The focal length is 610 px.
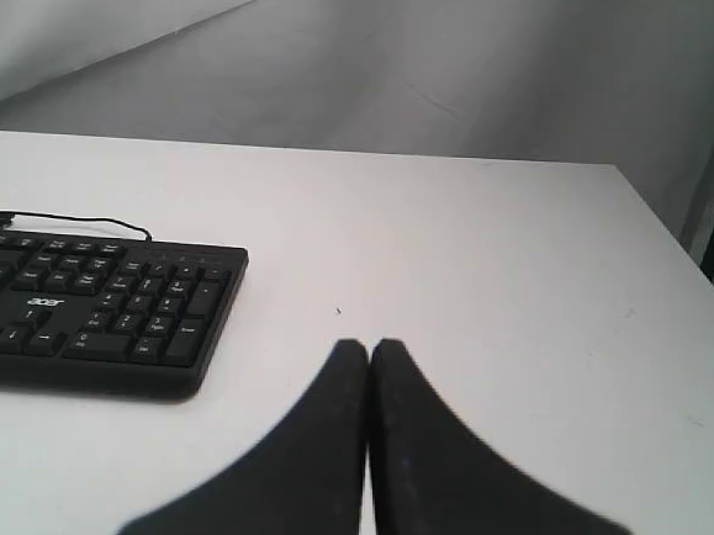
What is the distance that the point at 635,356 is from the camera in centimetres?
41.4

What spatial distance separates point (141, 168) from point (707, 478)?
21.39 inches

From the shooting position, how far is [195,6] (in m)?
0.806

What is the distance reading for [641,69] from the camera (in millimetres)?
853

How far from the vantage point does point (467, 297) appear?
18.17 inches

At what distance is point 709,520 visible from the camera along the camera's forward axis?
310mm

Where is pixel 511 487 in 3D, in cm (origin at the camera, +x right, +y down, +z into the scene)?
(1.7, 2.4, 6.7)

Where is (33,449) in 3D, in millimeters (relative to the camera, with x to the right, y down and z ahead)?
(-169, 95, 326)

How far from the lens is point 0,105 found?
0.881m

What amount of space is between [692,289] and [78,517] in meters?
0.454

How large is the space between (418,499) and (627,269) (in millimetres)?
496

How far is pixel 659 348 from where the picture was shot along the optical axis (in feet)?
1.387

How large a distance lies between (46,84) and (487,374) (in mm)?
779

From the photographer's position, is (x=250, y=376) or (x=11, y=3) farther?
(x=11, y=3)

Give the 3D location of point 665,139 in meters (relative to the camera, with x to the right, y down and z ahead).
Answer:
(0.464, -0.193, 0.913)

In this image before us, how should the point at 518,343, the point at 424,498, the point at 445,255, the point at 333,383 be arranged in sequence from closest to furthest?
the point at 424,498 → the point at 333,383 → the point at 518,343 → the point at 445,255

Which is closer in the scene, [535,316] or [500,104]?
[535,316]

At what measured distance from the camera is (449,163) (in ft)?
2.228

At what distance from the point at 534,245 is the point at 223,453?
32.7cm

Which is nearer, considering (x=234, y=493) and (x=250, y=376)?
(x=234, y=493)

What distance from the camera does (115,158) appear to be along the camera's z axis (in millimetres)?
637

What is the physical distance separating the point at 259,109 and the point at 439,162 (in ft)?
1.110

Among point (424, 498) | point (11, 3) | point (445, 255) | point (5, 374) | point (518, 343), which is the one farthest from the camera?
point (11, 3)
